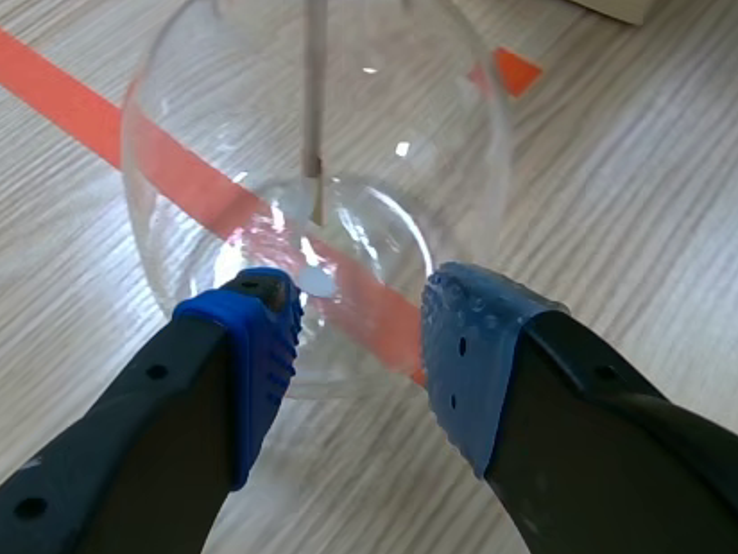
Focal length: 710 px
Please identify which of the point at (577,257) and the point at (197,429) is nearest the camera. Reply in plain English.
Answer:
I'd say the point at (197,429).
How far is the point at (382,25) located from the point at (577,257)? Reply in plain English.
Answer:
Around 123 mm, point to point.
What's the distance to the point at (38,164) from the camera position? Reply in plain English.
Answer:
233 mm.
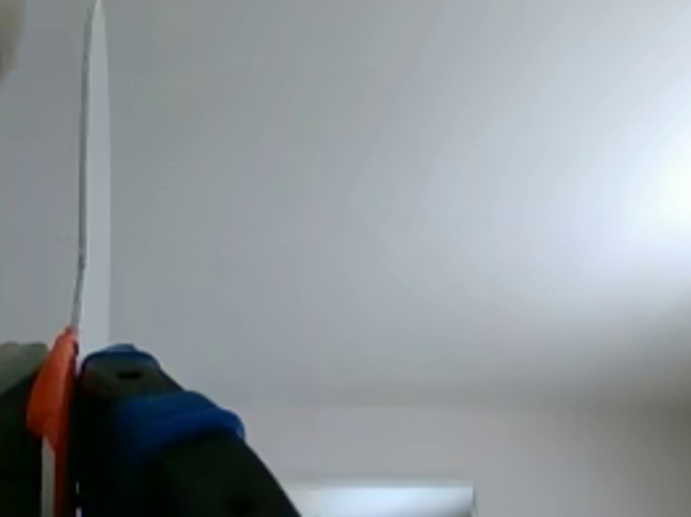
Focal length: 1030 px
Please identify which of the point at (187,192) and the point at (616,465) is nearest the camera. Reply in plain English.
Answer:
I'd say the point at (187,192).
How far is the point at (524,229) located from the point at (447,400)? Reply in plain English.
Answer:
Around 904 mm, point to point.
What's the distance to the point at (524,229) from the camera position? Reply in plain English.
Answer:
1949 mm.
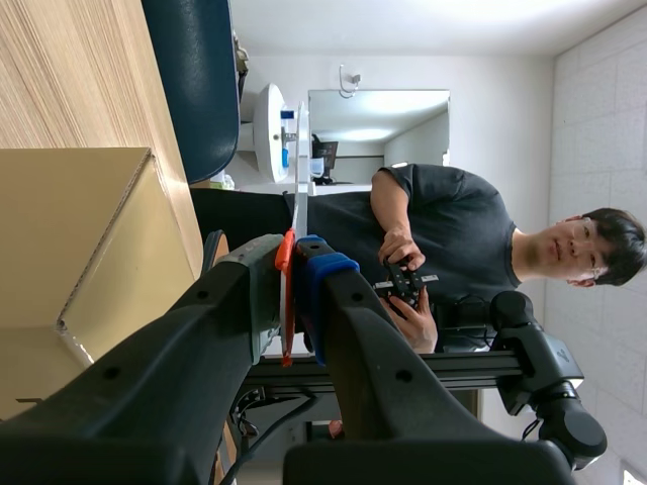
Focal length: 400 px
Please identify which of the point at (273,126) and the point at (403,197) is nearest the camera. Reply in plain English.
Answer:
I'd say the point at (403,197).
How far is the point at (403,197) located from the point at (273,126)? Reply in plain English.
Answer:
Around 1464 mm, point to point.
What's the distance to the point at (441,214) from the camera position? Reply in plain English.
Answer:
1029 mm.
